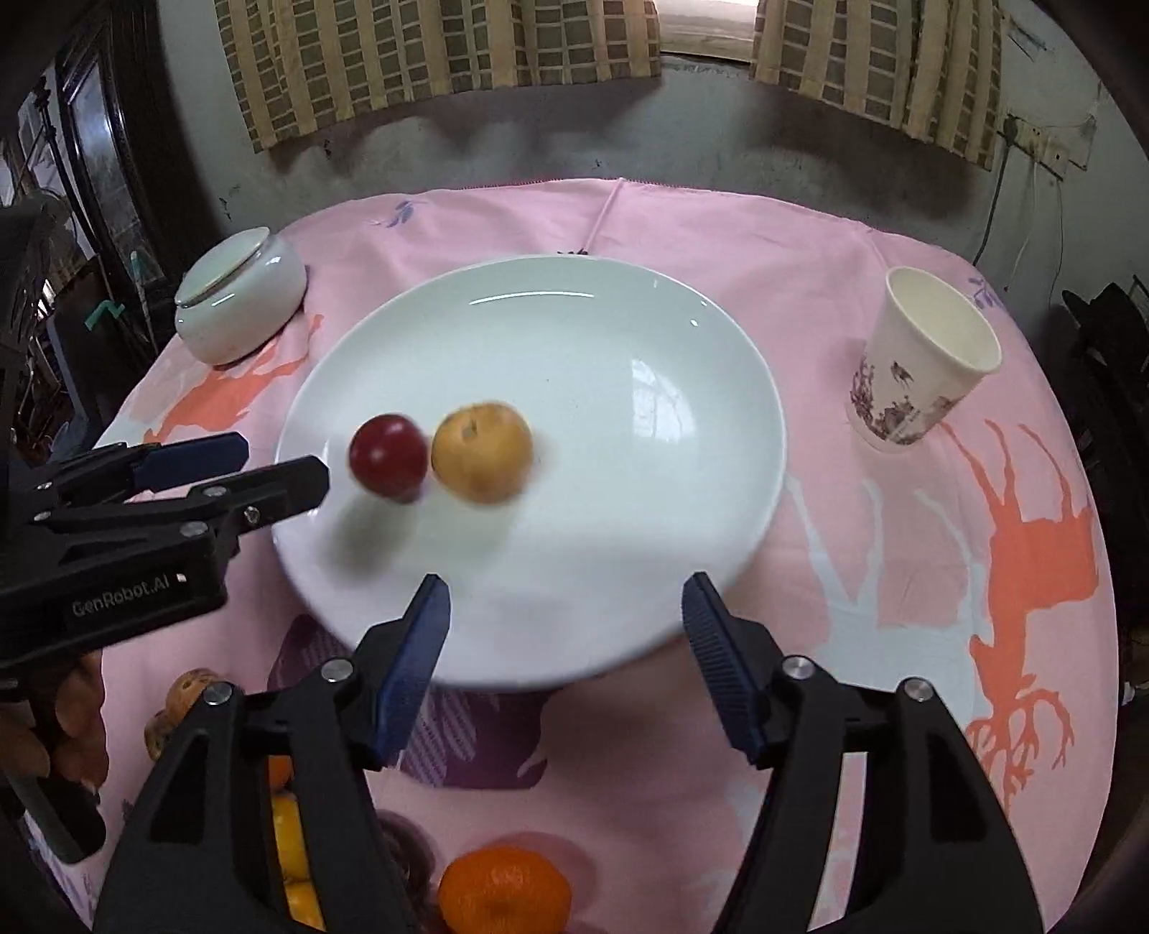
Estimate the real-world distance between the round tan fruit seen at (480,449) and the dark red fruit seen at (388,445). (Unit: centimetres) 4.2 centimetres.
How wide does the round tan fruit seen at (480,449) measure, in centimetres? 4.5 centimetres.
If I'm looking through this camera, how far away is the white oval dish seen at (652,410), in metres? 0.223 metres.
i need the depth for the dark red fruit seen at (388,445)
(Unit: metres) 0.182 metres.
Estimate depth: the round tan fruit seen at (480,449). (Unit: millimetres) 179 millimetres.
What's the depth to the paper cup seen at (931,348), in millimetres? 134 millimetres.
